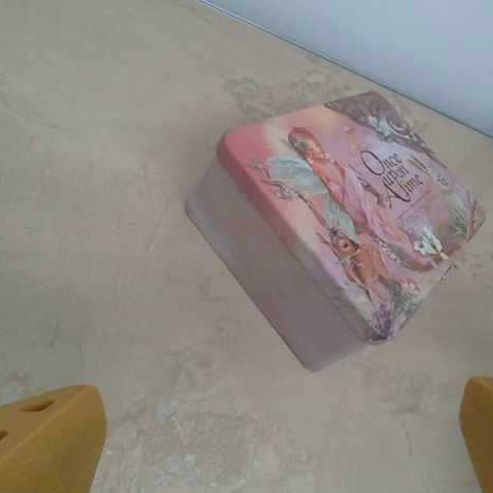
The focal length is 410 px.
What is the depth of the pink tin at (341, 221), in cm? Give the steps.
True size ~ 17.3 cm
Endpoints: (264, 121), (412, 312)
Size in the image = sqrt((412 - 264)**2 + (312 - 121)**2) = 242 px
Depth = focal length * true size / size in the image = 410 * 17.3 / 242 = 29.3 cm
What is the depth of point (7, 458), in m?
0.063
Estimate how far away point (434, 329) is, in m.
0.425
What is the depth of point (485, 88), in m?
0.805
